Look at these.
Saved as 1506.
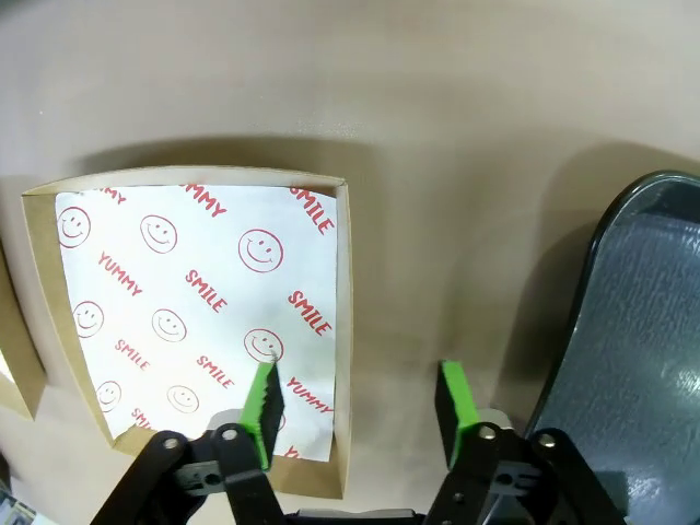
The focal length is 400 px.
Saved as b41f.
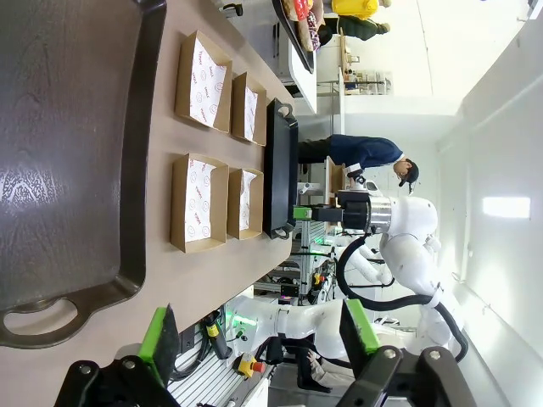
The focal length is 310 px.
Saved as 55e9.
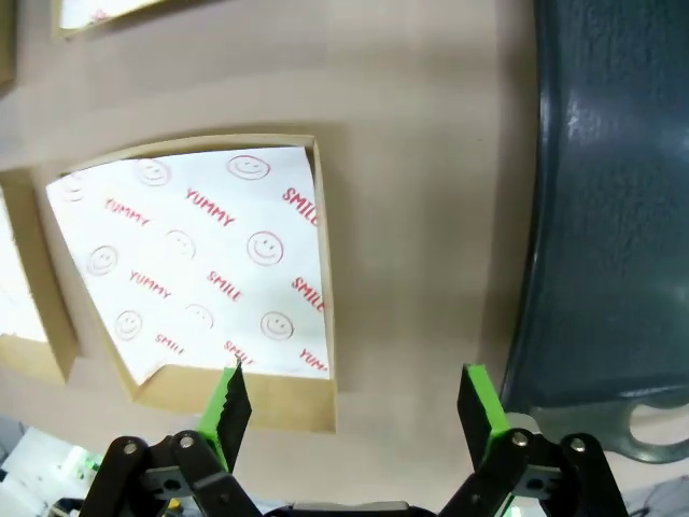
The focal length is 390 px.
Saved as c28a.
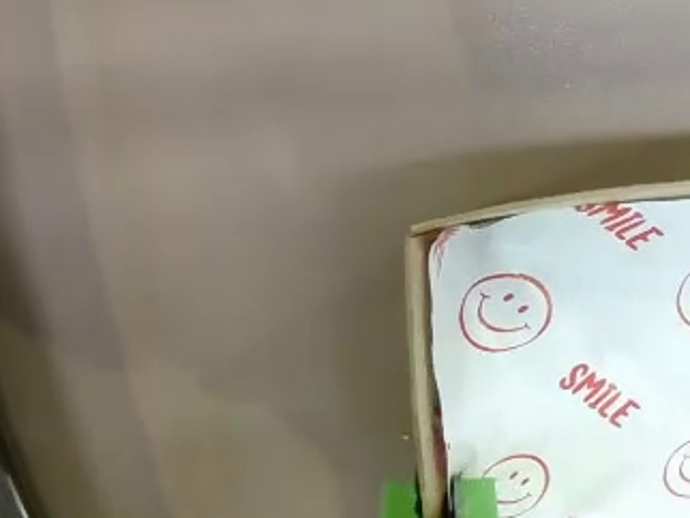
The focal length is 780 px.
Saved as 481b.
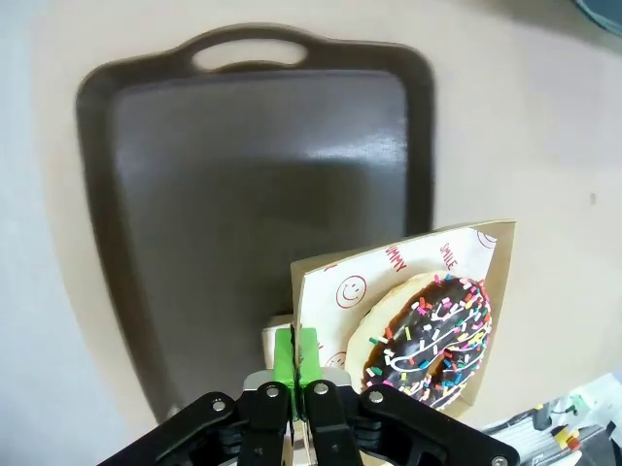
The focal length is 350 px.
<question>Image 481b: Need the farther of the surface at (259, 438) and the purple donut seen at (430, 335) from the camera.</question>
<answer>The purple donut seen at (430, 335).</answer>
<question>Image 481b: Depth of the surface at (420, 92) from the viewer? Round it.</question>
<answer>Somewhere near 10in.</answer>
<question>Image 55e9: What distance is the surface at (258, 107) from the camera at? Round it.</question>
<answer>Roughly 6in from the viewpoint.</answer>
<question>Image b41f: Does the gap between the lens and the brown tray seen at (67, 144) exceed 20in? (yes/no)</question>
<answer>No</answer>
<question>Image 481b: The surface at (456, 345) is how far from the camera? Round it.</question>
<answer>It's about 6in away.</answer>
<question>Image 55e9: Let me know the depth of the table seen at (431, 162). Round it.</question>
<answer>It's 6in away.</answer>
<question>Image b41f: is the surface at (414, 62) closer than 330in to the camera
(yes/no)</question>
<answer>Yes</answer>
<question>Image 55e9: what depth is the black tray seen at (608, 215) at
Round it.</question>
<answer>The camera is 6in from the black tray seen at (608, 215).</answer>
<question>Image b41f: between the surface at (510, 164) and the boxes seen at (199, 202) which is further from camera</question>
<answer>The surface at (510, 164), by depth.</answer>
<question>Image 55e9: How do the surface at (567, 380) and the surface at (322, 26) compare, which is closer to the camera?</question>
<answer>Going with the surface at (322, 26).</answer>
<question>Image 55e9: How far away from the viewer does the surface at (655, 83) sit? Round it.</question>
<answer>It's roughly 5in from the lens.</answer>
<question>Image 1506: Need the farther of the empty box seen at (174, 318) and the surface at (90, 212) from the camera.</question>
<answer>the empty box seen at (174, 318)</answer>
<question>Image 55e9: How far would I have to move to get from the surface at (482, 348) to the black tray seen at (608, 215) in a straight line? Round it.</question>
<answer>Around 4in, point to point.</answer>
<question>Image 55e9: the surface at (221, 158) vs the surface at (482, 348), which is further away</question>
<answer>The surface at (482, 348) is further.</answer>
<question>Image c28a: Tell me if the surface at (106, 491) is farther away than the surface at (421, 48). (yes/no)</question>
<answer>Yes</answer>
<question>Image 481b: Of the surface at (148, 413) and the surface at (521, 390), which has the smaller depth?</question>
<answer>The surface at (148, 413) is in front.</answer>
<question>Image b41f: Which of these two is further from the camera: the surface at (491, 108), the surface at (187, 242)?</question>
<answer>The surface at (491, 108) is further.</answer>
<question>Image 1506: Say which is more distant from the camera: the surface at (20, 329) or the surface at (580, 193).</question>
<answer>The surface at (20, 329) is the more distant one.</answer>
